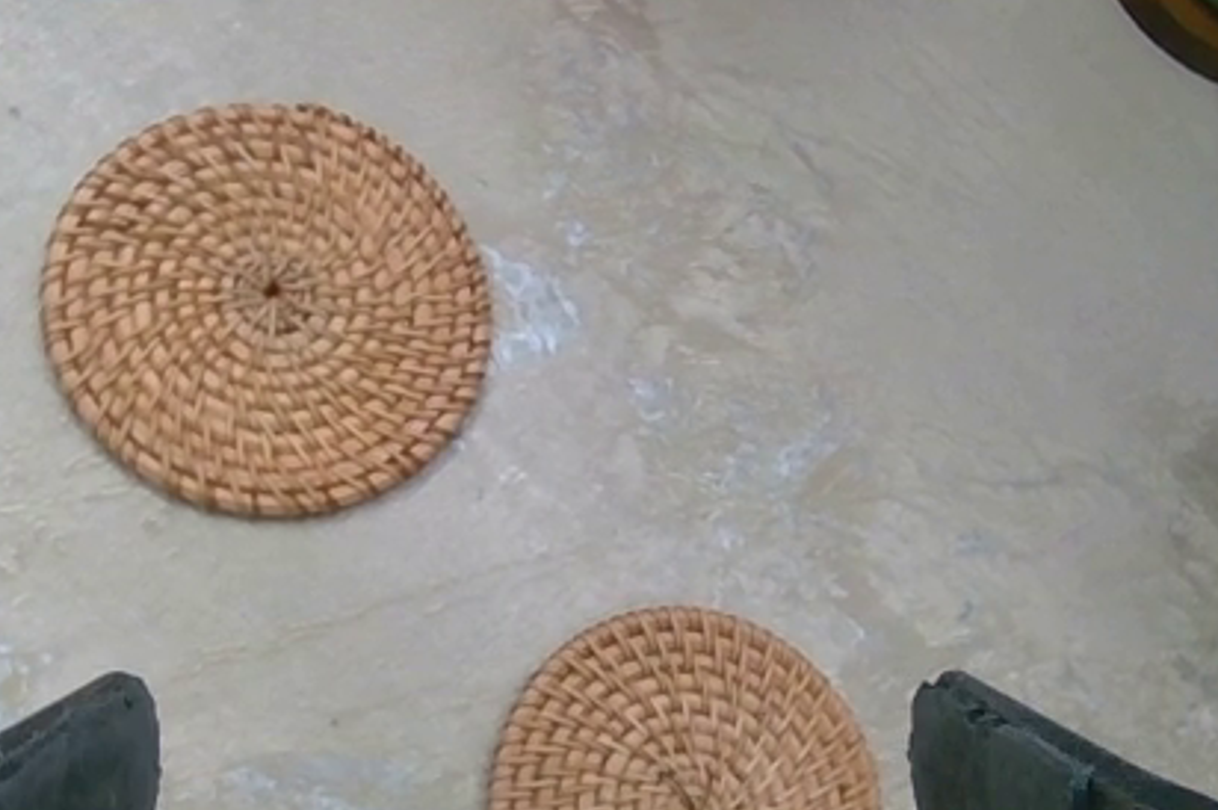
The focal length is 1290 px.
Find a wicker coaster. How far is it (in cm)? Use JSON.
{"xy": [267, 279], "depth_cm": 31.1}
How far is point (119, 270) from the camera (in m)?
0.303
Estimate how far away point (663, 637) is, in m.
0.316
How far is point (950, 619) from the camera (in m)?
0.340
